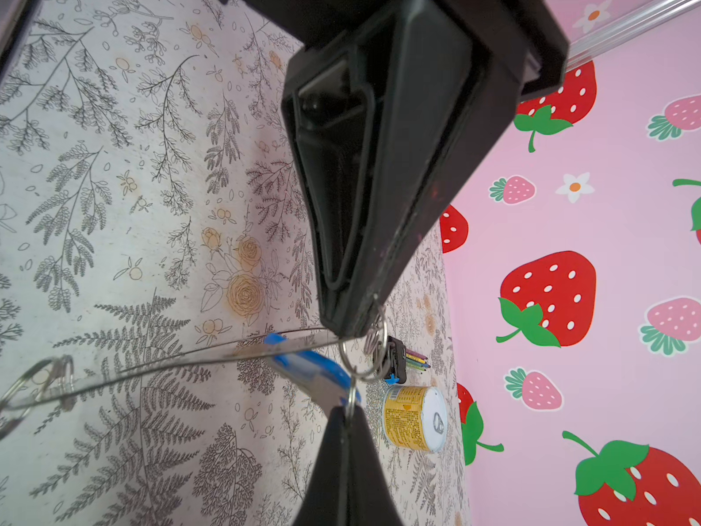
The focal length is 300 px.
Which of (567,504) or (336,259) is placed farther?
(567,504)

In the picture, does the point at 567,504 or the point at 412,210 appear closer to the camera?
the point at 412,210

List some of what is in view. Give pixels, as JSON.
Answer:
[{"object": "keyring", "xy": [222, 356]}, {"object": "blue tag", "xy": [309, 366]}]

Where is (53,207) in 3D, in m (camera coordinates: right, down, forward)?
(-0.188, -0.033, 0.185)

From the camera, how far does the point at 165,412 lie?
21.4cm

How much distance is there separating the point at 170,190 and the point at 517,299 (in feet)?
2.159

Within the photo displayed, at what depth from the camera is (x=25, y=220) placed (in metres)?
0.175

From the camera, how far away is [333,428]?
8.3 centimetres

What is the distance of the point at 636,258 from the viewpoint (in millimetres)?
542

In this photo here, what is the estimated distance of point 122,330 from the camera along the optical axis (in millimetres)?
203

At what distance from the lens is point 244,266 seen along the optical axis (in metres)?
0.286

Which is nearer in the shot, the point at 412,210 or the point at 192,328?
the point at 412,210

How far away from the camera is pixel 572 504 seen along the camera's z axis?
52.4cm

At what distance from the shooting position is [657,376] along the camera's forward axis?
0.498 meters

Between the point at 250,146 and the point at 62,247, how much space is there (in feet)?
0.612

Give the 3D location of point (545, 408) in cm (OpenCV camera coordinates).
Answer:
(37.0, 25.9, 57.5)

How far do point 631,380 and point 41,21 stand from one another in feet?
2.733

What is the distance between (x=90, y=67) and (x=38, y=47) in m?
0.027
